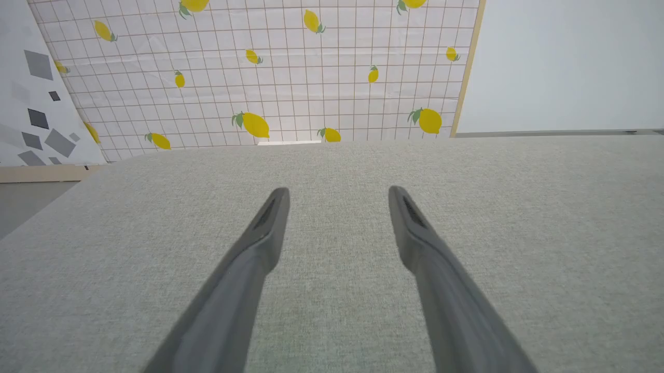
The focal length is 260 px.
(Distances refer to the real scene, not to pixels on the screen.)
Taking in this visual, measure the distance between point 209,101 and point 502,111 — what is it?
3.589 ft

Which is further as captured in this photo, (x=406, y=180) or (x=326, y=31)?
(x=326, y=31)

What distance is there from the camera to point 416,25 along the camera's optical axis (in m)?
0.716

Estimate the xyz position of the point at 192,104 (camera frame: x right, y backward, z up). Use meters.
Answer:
(-0.451, -0.822, 0.241)

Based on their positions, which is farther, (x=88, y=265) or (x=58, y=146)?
(x=58, y=146)

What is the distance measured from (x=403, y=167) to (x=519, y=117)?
1030 mm

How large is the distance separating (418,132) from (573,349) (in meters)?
0.824

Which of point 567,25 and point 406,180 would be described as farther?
point 567,25

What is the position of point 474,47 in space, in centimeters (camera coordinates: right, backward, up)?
(43.2, -75.4, 39.3)

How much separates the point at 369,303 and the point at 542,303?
10.5cm

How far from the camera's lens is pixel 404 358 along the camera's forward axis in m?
0.132

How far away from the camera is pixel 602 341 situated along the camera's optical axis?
12.9cm

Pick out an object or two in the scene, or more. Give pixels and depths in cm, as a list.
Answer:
- lemon-printed grid sheet [290, 77]: 78.5 cm

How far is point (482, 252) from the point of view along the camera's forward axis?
182 mm

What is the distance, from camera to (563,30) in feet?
2.779

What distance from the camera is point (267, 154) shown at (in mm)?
341

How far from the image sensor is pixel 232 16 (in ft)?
2.259

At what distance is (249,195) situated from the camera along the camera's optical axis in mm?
258
